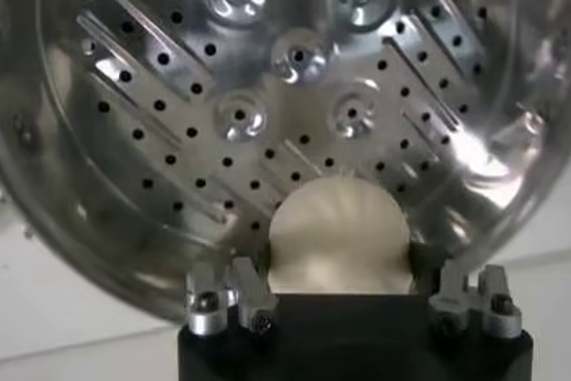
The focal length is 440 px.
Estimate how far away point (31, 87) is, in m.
0.231
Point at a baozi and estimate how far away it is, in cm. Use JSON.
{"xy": [336, 235], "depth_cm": 22.7}
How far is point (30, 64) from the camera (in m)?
0.230
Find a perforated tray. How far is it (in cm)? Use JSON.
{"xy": [287, 58], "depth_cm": 26.9}
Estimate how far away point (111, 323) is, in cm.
49.8
